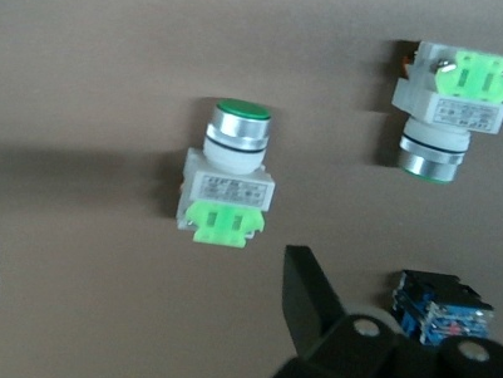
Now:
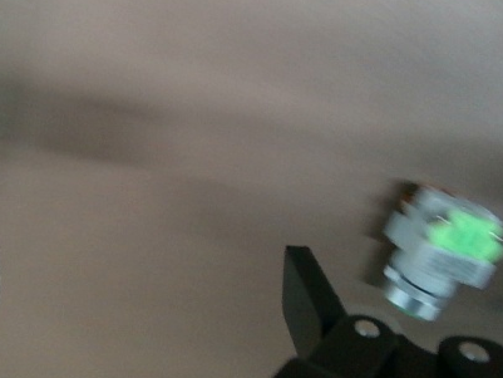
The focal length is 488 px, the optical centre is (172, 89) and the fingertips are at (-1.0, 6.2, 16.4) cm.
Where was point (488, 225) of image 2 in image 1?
[498, 63]
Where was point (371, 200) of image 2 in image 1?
[371, 69]
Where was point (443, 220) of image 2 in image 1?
[449, 65]
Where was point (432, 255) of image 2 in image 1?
[443, 106]
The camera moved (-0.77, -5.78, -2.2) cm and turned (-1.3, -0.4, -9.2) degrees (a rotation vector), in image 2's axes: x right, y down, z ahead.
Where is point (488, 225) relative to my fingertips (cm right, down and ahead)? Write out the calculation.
Match in image 1: (498, 63)
Lens distortion: small
Corrected for the turn = (498, 63) rotated by (1.3, 0.4, 9.2) degrees = (504, 105)
Disparity in y = 105 − 225 = -120 px
Pixels from centre = 105 − 89 = 16 px
Depth = (focal length × move down − pixels from centre × move ahead) / disparity = (488 × (-5.78) − 16 × (-2.2)) / (-120) = (-2820.64 − (-35.2)) / (-120) = -2785.44 / (-120) = 23.2 cm
Right of the camera ≈ 15.2 cm
Down from the camera ≈ 6.5 cm
Offset = (right, down, depth) − fingertips = (15.2, 6.5, 23.2) − (-1.0, 6.2, 16.4) = (16.2, 0.3, 6.8) cm
Between the fingers? no
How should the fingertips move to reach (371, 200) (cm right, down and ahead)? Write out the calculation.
Match in image 1: (371, 69)
Lens distortion: small
Corrected for the turn = (371, 69) rotated by (1.3, 0.4, 9.2) degrees = (377, 90)
Disparity in y = 90 − 200 = -110 px
Pixels from centre = 90 − 89 = 1 px
Depth = (focal length × move down − pixels from centre × move ahead) / disparity = (488 × (-5.78) − 1 × (-2.2)) / (-110) = (-2820.64 − (-2.2)) / (-110) = -2818.44 / (-110) = 25.6 cm
Right of the camera ≈ 10.6 cm
Down from the camera ≈ 5.9 cm
Offset = (right, down, depth) − fingertips = (10.6, 5.9, 25.6) − (-1.0, 6.2, 16.4) = (11.6, -0.3, 9.2) cm
Between the fingers? no
